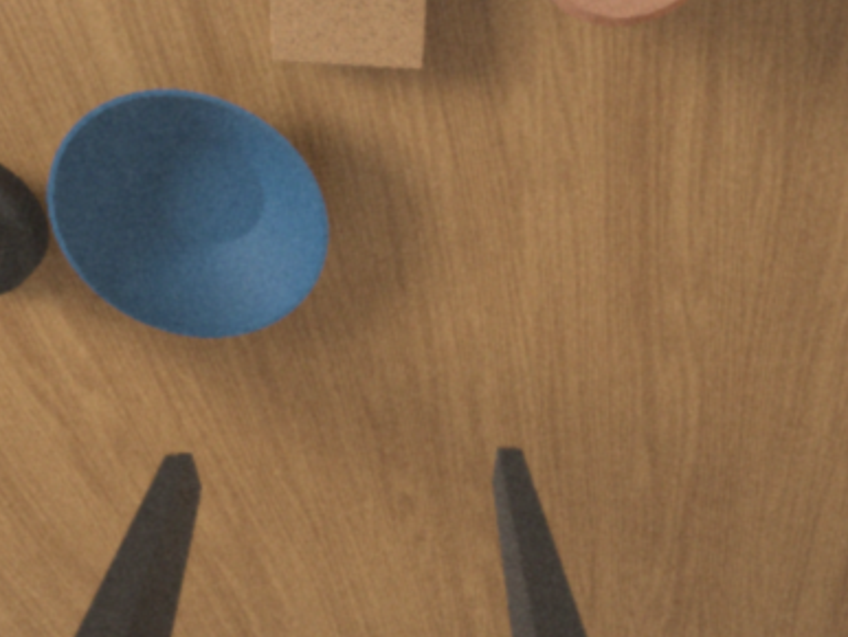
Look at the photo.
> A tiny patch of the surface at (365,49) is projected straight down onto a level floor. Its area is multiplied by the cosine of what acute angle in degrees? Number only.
0
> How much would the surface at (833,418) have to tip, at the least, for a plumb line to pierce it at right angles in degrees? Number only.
0
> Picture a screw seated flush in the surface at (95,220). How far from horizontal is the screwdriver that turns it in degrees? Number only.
43
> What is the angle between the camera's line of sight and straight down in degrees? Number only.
35
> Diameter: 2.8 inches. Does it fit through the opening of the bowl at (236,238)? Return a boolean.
true
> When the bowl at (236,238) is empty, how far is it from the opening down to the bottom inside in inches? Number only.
1.6
